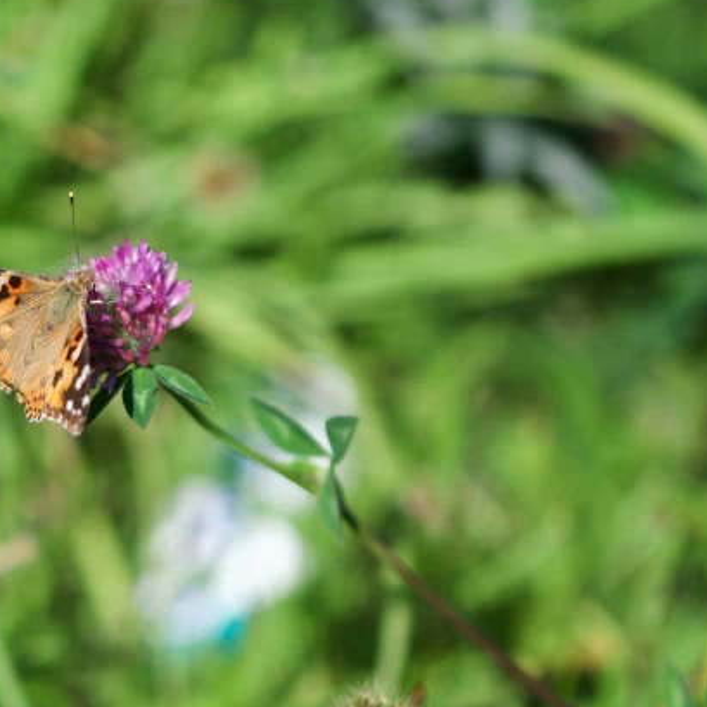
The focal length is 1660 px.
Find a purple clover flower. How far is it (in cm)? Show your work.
Pixel: (133, 306)
Opposite edges: (108, 384), (152, 249)
Apparent size = sqrt((152 - 108)^2 + (384 - 249)^2) = 142 px
True size ≈ 2.4 cm
Distance from the camera = focal length * true size / apparent size = 1660 * 2.4 / 142 = 28.1 cm
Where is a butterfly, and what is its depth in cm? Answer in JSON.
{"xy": [16, 332], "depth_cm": 30.2}
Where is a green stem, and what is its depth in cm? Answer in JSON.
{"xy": [422, 590], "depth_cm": 29.5}
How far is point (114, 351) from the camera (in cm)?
28.5
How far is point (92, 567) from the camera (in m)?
0.428
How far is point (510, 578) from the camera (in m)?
0.415
